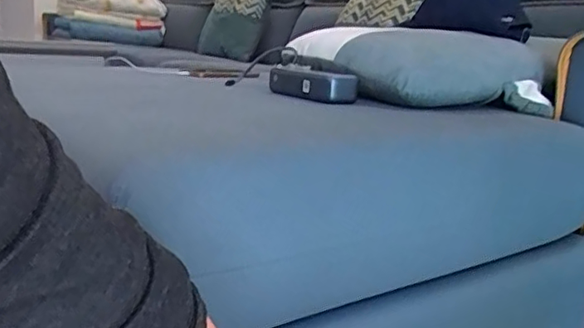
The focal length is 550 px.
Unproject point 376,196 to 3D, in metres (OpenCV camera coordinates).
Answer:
(0.145, 0.056, 0.951)

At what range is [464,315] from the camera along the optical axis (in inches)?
24.23

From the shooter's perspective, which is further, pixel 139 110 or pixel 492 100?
pixel 139 110

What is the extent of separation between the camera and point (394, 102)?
0.779m

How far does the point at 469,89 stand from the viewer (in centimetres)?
79.2

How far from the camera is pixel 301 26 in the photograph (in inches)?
87.30

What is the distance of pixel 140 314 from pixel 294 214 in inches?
33.04

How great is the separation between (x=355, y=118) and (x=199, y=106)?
1.292 ft

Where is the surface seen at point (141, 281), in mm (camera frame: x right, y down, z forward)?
(-69, 54, 254)

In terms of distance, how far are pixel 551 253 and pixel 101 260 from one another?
0.703 m

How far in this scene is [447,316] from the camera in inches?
23.66

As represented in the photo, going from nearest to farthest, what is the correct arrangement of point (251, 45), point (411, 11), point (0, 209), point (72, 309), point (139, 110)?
1. point (0, 209)
2. point (72, 309)
3. point (139, 110)
4. point (411, 11)
5. point (251, 45)

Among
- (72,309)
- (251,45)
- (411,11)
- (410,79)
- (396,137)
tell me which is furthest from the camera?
(251,45)

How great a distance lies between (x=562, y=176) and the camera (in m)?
0.789

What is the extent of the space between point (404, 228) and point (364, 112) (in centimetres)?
25.1

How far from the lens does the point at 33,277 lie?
0.218 m

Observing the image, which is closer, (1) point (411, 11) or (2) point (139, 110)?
(2) point (139, 110)

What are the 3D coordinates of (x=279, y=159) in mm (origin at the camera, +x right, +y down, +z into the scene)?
(-22, -8, 1030)

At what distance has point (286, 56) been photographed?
3.107 ft

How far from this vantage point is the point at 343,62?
822mm

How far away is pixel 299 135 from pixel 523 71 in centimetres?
37.8

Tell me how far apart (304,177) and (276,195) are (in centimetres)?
8.8

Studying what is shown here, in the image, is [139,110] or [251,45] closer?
[139,110]
